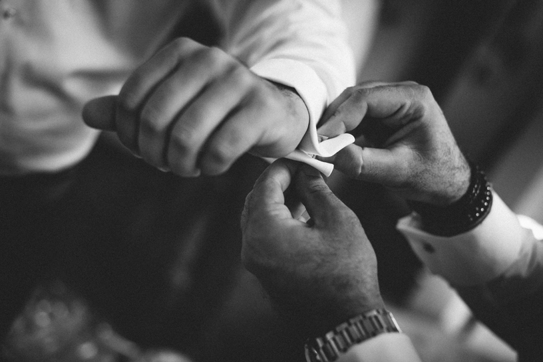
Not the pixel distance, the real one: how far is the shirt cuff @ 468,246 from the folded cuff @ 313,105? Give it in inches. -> 6.4 inches
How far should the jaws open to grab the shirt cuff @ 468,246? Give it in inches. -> 3.0 inches
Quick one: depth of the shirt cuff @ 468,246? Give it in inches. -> 12.6 inches
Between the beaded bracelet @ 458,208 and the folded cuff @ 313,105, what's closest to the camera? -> the folded cuff
